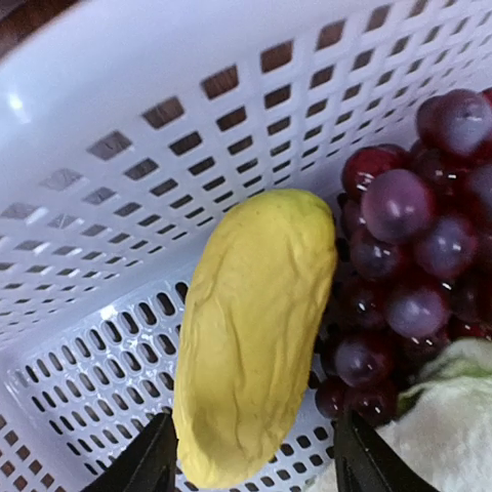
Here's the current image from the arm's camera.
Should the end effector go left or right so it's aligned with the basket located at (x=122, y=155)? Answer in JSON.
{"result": "left"}
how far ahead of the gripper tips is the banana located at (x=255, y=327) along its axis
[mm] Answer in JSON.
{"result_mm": 20}
